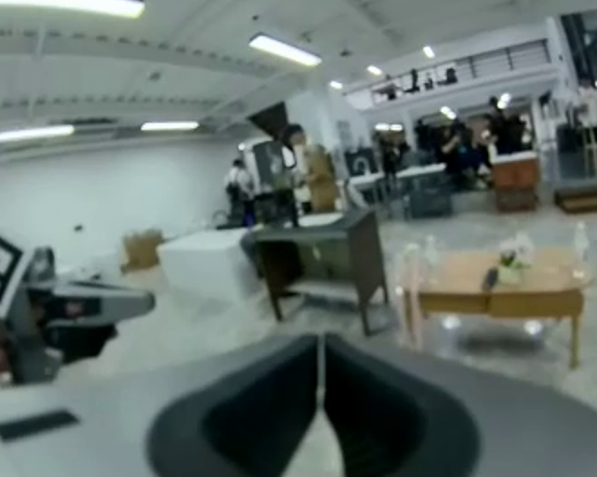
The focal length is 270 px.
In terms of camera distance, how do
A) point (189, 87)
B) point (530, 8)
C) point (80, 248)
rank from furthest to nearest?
point (80, 248)
point (189, 87)
point (530, 8)

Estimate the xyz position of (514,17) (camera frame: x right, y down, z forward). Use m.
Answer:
(2.890, -2.915, 2.268)

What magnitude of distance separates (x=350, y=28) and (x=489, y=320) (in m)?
3.64

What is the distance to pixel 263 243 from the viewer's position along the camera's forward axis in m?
2.02

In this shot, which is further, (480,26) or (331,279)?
(480,26)

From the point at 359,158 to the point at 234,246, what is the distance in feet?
9.58

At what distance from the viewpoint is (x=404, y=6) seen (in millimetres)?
2450

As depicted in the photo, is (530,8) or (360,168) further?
(360,168)

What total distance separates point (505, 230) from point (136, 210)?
6.44 m

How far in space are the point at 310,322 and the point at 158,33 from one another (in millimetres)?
3231

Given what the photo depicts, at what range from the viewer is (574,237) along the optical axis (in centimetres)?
188.7

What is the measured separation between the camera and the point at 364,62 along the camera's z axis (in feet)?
12.74

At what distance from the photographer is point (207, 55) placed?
3023mm

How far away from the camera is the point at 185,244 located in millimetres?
3132

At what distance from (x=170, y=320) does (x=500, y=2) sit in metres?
5.54

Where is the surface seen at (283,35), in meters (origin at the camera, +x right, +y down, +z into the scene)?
(-0.238, -2.566, 2.893)

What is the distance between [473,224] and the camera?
3.11 meters

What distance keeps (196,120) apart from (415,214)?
4401mm

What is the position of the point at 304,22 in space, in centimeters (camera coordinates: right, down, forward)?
(3.5, -256.0, 264.6)

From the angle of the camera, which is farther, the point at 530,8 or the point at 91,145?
the point at 91,145

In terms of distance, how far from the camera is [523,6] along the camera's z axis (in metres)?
2.12

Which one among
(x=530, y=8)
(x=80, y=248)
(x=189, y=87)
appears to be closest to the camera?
(x=530, y=8)

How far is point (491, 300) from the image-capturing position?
1.00 m
